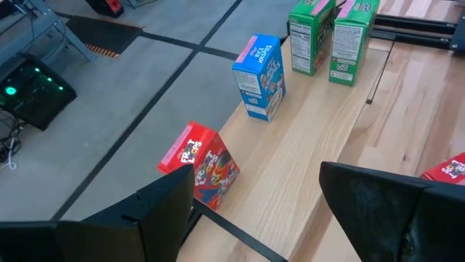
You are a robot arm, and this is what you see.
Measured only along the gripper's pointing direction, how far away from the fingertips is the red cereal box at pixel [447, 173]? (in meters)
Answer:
0.190 m
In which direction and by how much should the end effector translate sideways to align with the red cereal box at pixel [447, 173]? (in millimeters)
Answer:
right: 286 mm
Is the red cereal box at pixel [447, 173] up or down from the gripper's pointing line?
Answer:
down
